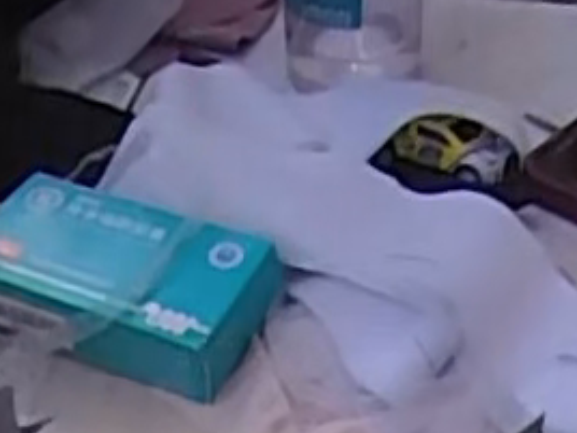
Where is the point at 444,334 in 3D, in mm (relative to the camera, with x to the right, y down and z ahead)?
(53, 40, 474)

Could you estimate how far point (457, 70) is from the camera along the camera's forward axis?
0.68 metres

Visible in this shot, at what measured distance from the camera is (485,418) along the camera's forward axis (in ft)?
1.51

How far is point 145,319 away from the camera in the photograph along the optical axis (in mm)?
473

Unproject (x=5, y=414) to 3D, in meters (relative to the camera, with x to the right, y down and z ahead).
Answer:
(-0.089, 0.063, 0.448)

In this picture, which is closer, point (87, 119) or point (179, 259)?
point (179, 259)

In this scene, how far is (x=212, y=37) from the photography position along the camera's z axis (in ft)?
2.23

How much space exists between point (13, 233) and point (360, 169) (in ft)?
0.44

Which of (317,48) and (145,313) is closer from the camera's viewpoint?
(145,313)

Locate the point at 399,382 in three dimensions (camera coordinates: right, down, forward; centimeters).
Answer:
(3.7, 5.5, 46.7)

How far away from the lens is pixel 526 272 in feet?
1.67

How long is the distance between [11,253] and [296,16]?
0.639 ft

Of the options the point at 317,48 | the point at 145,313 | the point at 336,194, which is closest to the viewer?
the point at 145,313

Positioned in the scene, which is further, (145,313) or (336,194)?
(336,194)

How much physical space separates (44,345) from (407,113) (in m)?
0.17

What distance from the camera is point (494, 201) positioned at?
1.739 feet

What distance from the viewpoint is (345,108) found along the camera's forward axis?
1.893 feet

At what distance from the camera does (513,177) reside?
0.56 metres

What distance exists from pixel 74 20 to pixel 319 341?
24.6 centimetres

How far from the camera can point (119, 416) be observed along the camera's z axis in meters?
0.48

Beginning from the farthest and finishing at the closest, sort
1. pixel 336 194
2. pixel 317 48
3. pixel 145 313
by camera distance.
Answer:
pixel 317 48
pixel 336 194
pixel 145 313

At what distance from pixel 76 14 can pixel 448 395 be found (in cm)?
29.2

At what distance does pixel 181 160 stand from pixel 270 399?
95 millimetres
